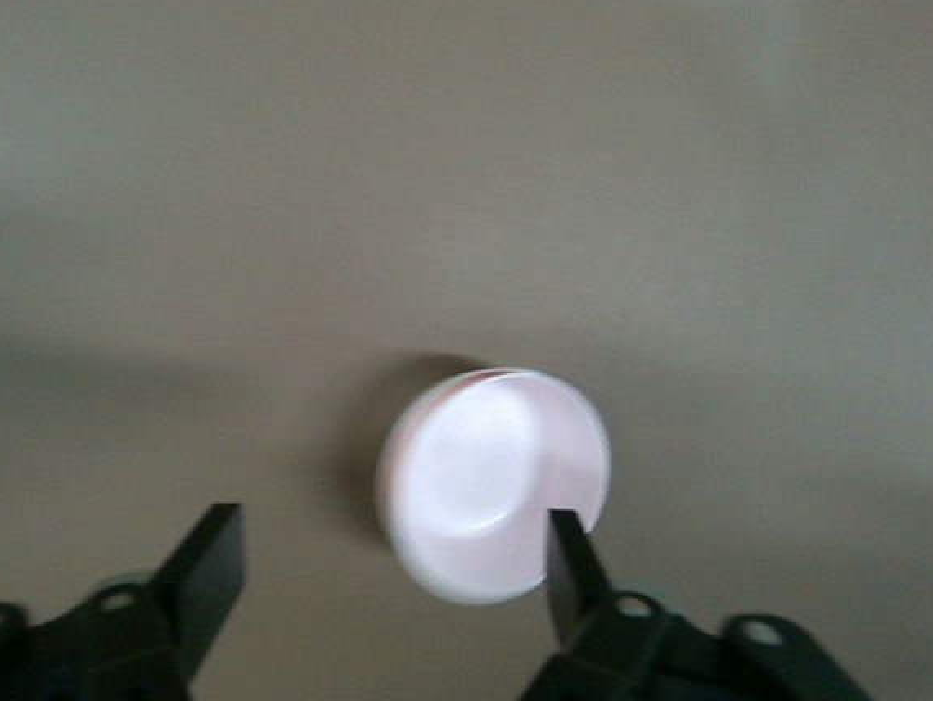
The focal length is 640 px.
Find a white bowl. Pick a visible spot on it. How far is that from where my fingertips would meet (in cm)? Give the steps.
Where the fingertips would meet: at (394, 554), depth ≈ 16.4 cm
White bowl: at (426, 567), depth ≈ 32.7 cm
Forward = object depth − fingertip depth = 32.7 − 16.4 = 16.3 cm
Right of the fingertips ≈ 0.6 cm
Down from the fingertips ≈ 6.8 cm
Straight-line distance = √(forward² + right² + down²) = √(16.3² + 0.6² + 6.8²) = 17.7 cm
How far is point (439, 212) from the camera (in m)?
0.351
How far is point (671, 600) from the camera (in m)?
0.407
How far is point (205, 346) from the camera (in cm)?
33.0
